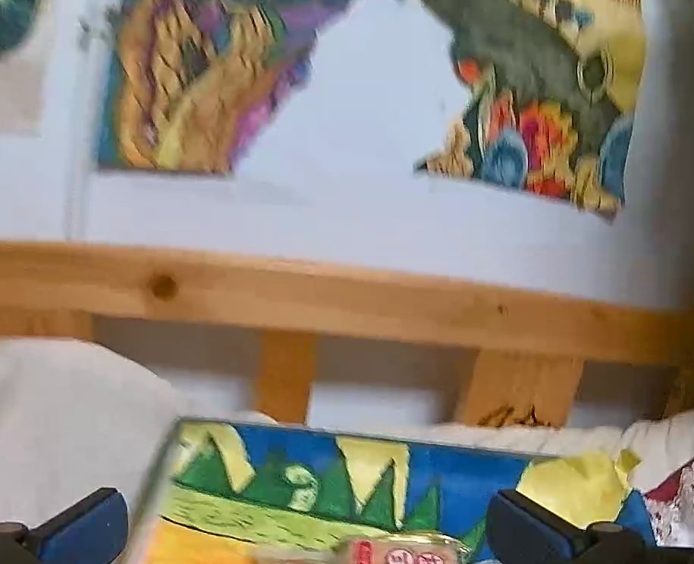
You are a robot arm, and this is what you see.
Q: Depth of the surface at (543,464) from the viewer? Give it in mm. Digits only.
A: 404
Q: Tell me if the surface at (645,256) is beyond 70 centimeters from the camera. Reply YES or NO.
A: NO
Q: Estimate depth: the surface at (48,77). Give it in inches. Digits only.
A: 16.9
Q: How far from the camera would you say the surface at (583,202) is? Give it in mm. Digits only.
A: 548
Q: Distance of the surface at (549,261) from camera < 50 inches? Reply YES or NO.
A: YES
